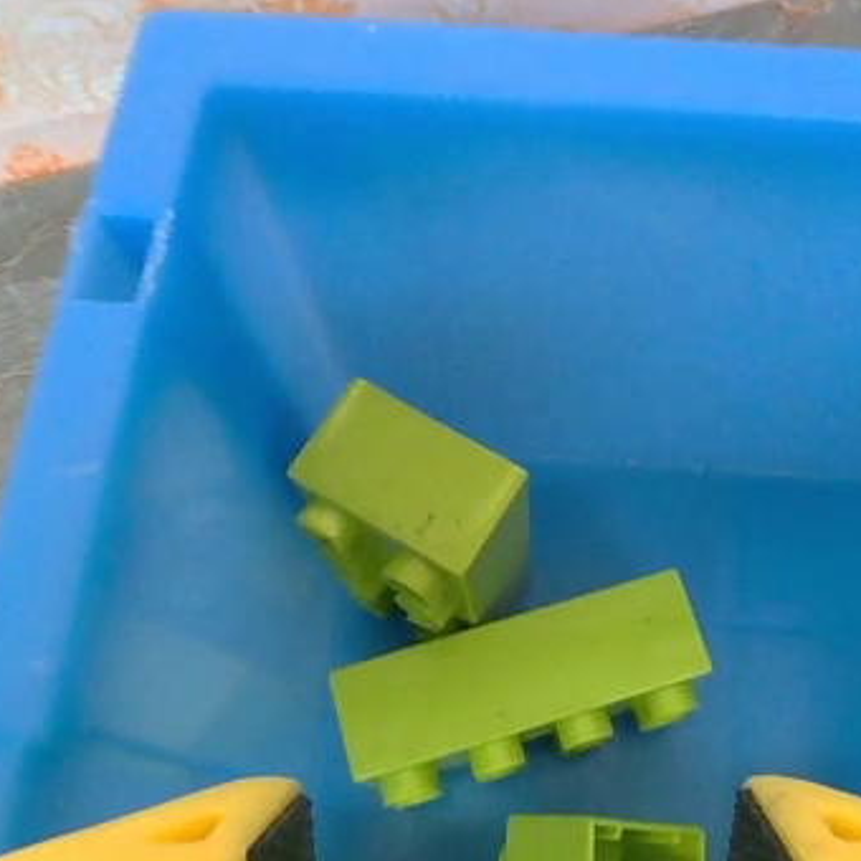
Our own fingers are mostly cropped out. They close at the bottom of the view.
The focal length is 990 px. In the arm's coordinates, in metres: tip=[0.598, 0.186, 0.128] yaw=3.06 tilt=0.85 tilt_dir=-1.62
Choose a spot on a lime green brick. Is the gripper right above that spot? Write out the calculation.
Lime green brick: pixel (449, 700)
Where the gripper would land: (538, 840)
Offset right in the image ~ -0.015 m
Offset up in the image ~ 0.023 m
Image right, in the arm's axes = (cos(yaw), sin(yaw)) = (cos(3.06), sin(3.06)) = (-0.997, 0.082)
Image up, in the arm's axes = (-sin(yaw), cos(yaw)) = (-0.082, -0.997)
Move = offset right * image right + offset up * image up = -0.015 * (-0.997, 0.082) + 0.023 * (-0.082, -0.997) = (0.013, -0.024) m
Goal = tip + move = (0.598, 0.186) + (0.013, -0.024) = (0.611, 0.162) m
Length of the move = sqrt(0.013**2 + (-0.024)**2) = 0.027 m
Lined up (within 0.02 m)? 0.027 >= 0.02, so no
